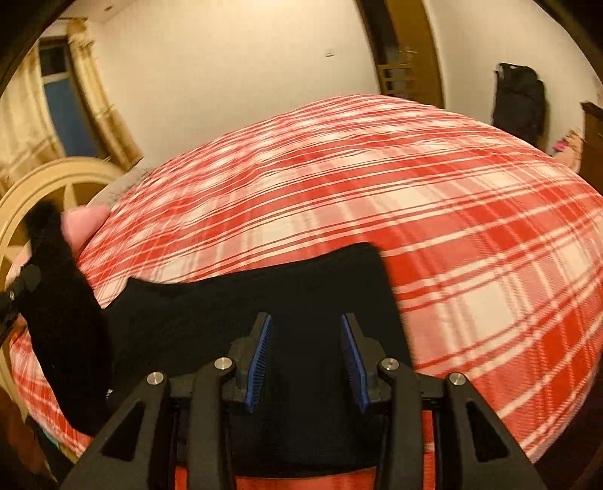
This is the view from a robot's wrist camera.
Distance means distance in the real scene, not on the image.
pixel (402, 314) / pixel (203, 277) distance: 22.8 centimeters
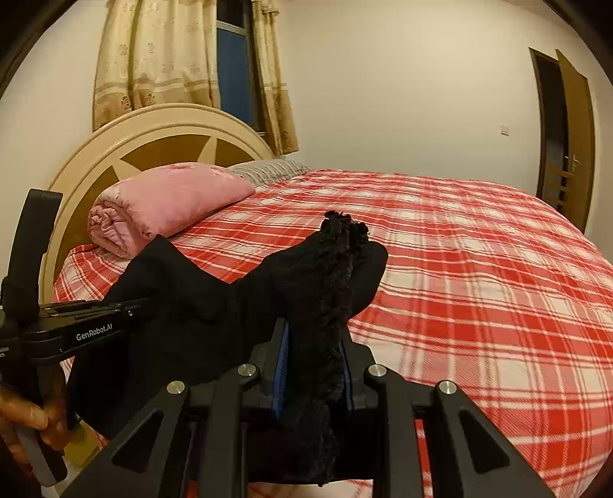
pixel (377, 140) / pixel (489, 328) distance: 192.9 centimeters
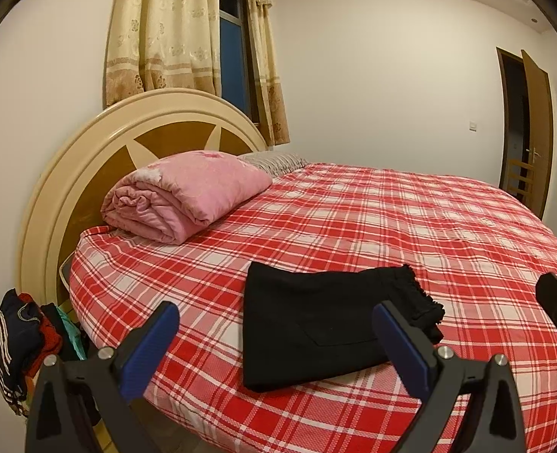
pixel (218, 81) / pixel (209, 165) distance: 100.2 centimeters
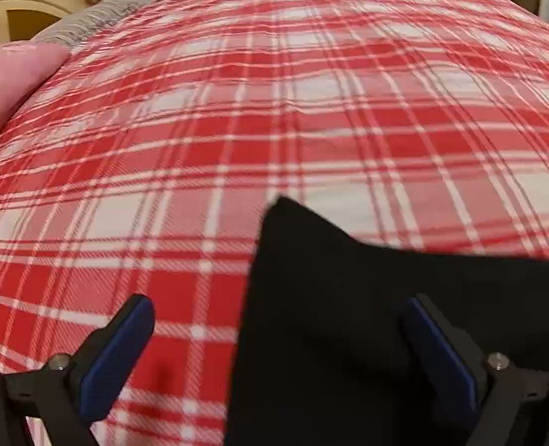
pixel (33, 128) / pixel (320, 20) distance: 54.6 centimeters
